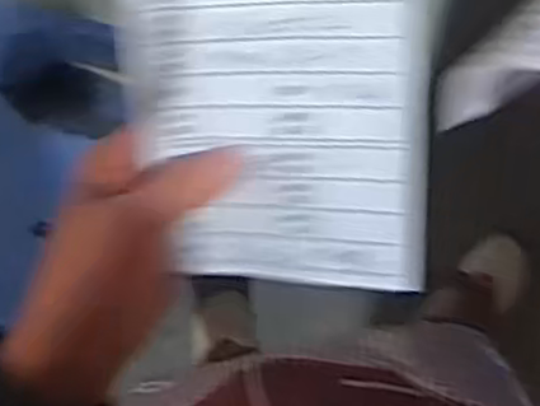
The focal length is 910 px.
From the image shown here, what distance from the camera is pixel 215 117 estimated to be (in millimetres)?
354

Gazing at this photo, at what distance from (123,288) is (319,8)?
13.3 cm

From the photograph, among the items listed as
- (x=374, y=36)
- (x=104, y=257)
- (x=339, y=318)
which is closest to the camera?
(x=374, y=36)

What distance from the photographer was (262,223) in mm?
369

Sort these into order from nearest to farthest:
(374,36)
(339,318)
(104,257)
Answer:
(374,36) < (104,257) < (339,318)

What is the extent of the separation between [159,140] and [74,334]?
8.4 centimetres

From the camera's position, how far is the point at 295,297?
1.298 m

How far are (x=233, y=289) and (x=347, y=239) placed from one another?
38.16 inches

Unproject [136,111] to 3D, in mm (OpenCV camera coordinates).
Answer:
(-52, -36, 355)

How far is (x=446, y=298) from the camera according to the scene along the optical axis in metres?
1.295

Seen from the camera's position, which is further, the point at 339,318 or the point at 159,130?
the point at 339,318

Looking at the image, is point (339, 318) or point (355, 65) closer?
point (355, 65)

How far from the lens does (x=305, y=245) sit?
370 mm

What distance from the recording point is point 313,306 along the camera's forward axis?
1.299 meters

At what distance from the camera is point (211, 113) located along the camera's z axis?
354mm

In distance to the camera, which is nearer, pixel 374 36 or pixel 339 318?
pixel 374 36

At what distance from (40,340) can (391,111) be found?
165 millimetres

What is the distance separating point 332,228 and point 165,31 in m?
0.101

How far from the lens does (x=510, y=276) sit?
129.0cm

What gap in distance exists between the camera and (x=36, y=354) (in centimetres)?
36.1

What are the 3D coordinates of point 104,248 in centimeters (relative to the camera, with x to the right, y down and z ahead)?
(-6.5, 1.8, 35.8)

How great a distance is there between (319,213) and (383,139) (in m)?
0.043

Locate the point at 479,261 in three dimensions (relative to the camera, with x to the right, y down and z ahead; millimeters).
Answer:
(301, 84, 1323)
